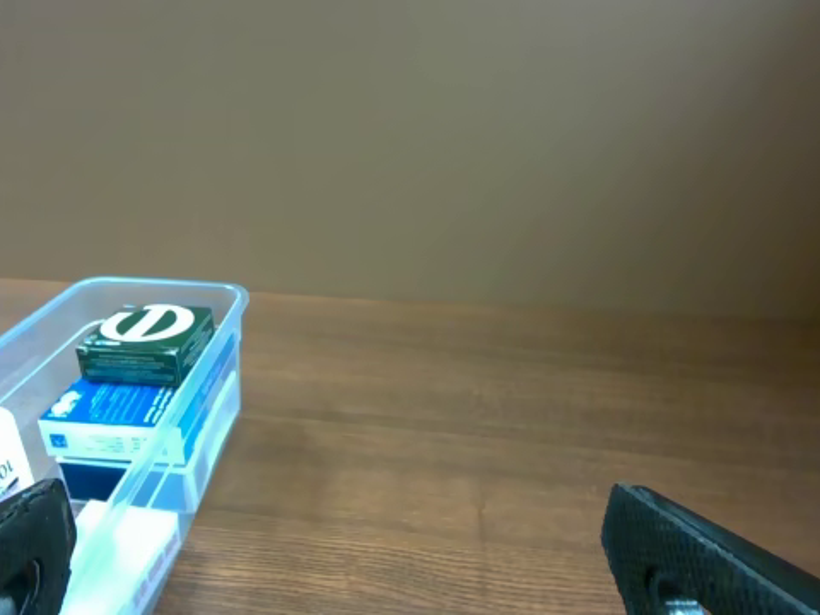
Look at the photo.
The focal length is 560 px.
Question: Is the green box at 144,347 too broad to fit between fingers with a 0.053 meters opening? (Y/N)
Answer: Y

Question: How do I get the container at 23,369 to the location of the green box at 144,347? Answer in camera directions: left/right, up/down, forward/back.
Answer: 0.091 meters right, then 0.017 meters up, then 0.033 meters back

